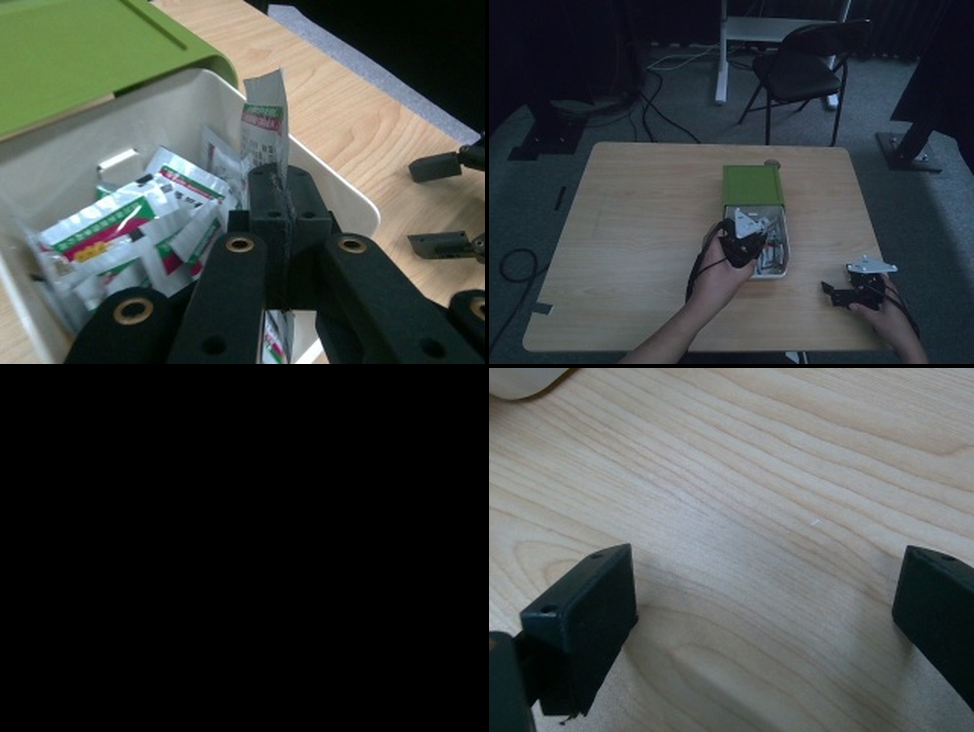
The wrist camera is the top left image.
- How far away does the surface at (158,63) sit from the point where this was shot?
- Somewhere near 6.8 inches.
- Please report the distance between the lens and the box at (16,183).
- 6.3 inches, roughly.
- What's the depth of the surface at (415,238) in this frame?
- It's about 9.8 inches away.
